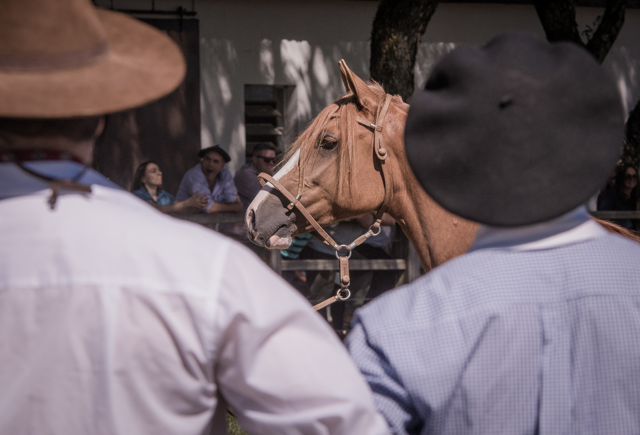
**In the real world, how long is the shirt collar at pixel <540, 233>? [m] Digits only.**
0.18

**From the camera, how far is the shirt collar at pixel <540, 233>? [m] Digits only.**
1.24

